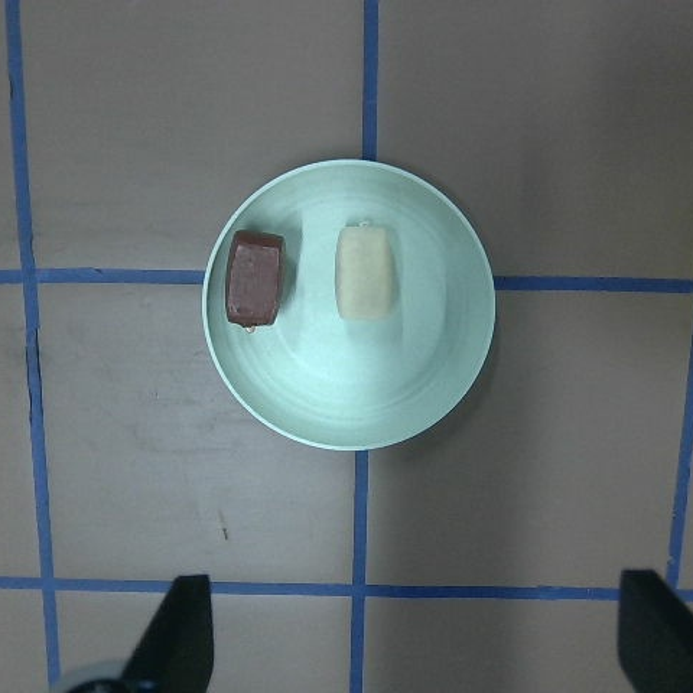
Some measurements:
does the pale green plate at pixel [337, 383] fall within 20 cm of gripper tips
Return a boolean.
False

